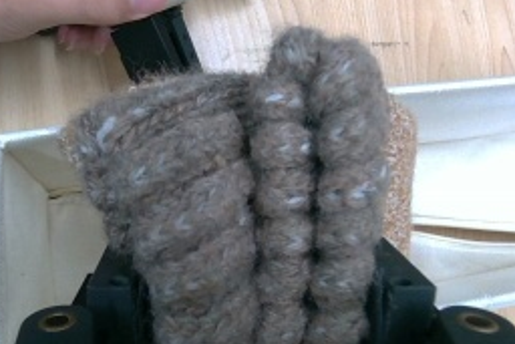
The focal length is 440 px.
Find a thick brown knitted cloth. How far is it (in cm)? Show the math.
Location: (230, 161)
Endpoints: (111, 243), (375, 243)
Span in the image = 375 - 111 = 264 px
Physical span ≈ 4.9 cm
Distance from the camera = focal length * physical span / span in the image = 440 * 4.9 / 264 = 8.2 cm
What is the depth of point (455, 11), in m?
0.33
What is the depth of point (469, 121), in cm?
26.1
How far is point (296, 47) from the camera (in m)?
0.08
